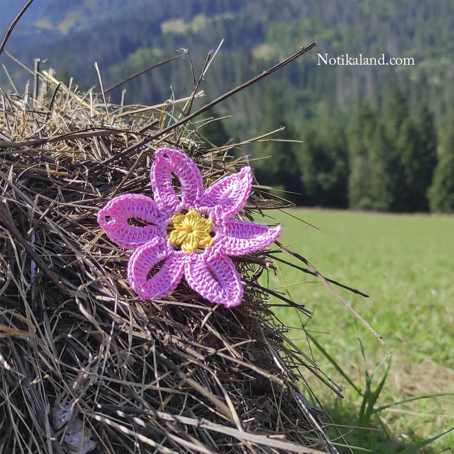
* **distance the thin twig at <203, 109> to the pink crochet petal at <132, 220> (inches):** 3
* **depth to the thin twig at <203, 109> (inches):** 16
